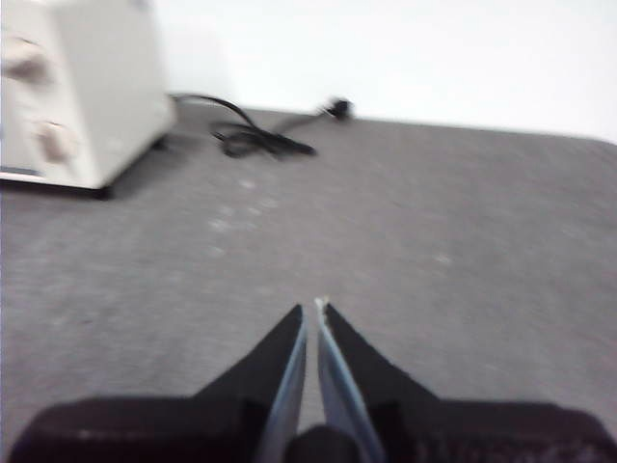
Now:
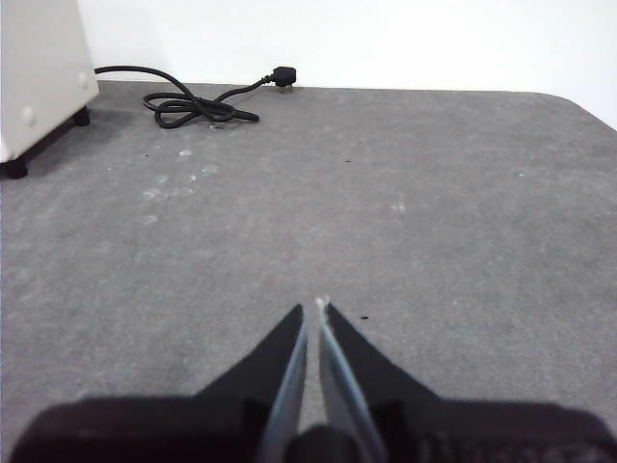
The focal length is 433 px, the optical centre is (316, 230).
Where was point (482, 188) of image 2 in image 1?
[527, 245]
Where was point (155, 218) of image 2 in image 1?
[220, 251]
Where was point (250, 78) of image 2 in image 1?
[310, 107]
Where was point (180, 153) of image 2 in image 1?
[244, 185]
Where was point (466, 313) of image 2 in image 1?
[499, 378]
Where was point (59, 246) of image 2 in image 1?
[139, 272]
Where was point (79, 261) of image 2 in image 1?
[156, 289]
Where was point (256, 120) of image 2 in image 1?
[313, 153]
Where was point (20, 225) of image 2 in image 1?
[106, 248]
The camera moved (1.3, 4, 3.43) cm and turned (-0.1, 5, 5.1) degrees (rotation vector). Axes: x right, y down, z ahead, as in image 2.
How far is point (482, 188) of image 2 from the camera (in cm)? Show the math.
Same point in image 1: (527, 245)
Lens distortion: small
Corrected for the turn = (527, 245) rotated by (0.1, -5, -5.1) degrees = (483, 227)
Parallax in y = 227 - 188 = 39 px
Pixels from centre = 227 - 230 = -3 px
Depth = (focal length · move down - pixels from centre · move ahead) / parallax = (433 · 4 - (-3) · 3.43) / 39 = (1732 - (-10.29)) / 39 = 1742.29 / 39 = 44.7 cm
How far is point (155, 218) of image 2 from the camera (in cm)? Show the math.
Same point in image 1: (220, 251)
Lens distortion: small
Corrected for the turn = (220, 251) rotated by (0.1, -5, -5.1) degrees = (182, 261)
Parallax in y = 261 - 218 = 43 px
Pixels from centre = 261 - 230 = 31 px
Depth = (focal length · move down - pixels from centre · move ahead) / parallax = (433 · 4 - 31 · 3.43) / 43 = (1732 - 106.33) / 43 = 1625.67 / 43 = 37.8 cm
